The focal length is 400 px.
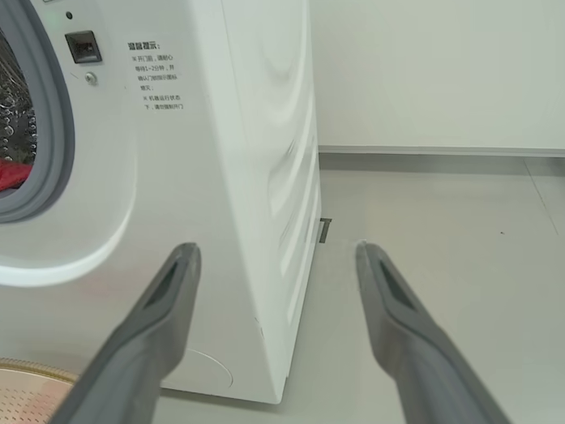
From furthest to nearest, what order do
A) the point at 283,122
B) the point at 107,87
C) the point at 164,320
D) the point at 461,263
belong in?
1. the point at 461,263
2. the point at 283,122
3. the point at 107,87
4. the point at 164,320

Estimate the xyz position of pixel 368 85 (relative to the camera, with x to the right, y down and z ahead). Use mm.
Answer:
(172, -259, 860)

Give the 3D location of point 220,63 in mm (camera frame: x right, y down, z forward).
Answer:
(-45, -102, 283)

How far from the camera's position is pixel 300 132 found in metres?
0.583

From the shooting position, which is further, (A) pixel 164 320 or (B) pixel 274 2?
(B) pixel 274 2

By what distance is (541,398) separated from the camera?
49.1cm

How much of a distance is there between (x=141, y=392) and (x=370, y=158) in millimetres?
1034

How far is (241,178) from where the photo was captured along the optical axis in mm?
330

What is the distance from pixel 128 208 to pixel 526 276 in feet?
2.091

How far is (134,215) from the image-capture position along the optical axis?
33.5cm

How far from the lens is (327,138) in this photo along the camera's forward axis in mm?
941

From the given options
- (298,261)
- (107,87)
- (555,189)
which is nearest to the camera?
(107,87)

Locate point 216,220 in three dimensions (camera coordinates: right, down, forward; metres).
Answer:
(-0.056, 0.007, 0.325)

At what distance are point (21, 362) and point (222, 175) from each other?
0.365 meters

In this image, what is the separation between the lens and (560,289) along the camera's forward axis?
638 mm

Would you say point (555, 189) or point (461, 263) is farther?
point (555, 189)

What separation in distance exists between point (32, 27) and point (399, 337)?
32.2 centimetres

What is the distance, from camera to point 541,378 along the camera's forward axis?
515mm

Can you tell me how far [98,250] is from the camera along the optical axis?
15.29 inches

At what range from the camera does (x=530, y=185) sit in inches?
34.66

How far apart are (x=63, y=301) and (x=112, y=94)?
0.867ft

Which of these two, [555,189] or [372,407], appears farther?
[555,189]

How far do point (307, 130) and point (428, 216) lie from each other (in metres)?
0.339
